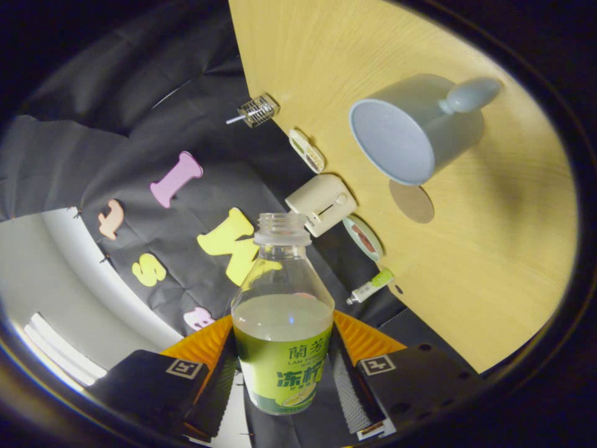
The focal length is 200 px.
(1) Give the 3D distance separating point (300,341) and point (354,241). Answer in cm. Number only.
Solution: 71.9
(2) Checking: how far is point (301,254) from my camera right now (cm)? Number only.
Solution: 11.2
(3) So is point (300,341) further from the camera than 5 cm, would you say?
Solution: Yes
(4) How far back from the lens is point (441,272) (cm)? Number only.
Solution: 35.4
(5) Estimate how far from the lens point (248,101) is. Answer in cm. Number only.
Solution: 69.2
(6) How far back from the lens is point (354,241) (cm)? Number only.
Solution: 77.1
